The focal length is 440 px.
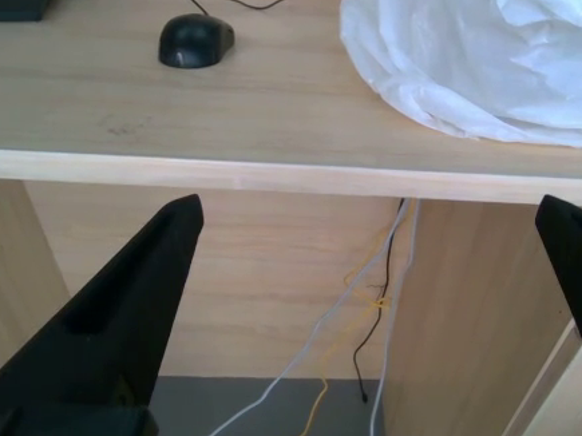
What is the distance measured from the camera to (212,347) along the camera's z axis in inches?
39.88

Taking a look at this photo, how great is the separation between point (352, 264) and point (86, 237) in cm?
47.4

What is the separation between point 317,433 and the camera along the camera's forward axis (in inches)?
37.33

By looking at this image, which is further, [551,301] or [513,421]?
[513,421]

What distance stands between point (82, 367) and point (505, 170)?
0.218 meters

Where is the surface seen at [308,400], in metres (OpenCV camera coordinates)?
(0.041, 0.423, 0.998)

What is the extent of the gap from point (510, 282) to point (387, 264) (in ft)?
1.302

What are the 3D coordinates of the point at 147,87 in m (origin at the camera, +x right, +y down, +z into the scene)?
(-0.095, -0.088, 0.305)

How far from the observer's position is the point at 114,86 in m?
0.306

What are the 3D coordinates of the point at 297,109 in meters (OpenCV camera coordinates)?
(0.005, -0.070, 0.282)

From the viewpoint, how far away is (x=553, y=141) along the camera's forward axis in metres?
0.240

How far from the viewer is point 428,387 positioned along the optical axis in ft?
2.103

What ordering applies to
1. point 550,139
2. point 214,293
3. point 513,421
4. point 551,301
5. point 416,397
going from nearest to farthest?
1. point 550,139
2. point 551,301
3. point 513,421
4. point 416,397
5. point 214,293

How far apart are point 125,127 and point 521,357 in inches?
14.32

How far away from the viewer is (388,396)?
913 mm

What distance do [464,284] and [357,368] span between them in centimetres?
55.1

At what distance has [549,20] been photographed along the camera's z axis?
194 mm

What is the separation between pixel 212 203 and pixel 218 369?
49.5 cm

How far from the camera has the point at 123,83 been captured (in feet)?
1.018

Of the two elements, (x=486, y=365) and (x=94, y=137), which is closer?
(x=94, y=137)

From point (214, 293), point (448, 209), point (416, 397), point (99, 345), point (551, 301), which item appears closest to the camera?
point (99, 345)

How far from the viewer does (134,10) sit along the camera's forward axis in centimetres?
45.7

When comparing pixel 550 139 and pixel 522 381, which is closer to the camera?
pixel 550 139
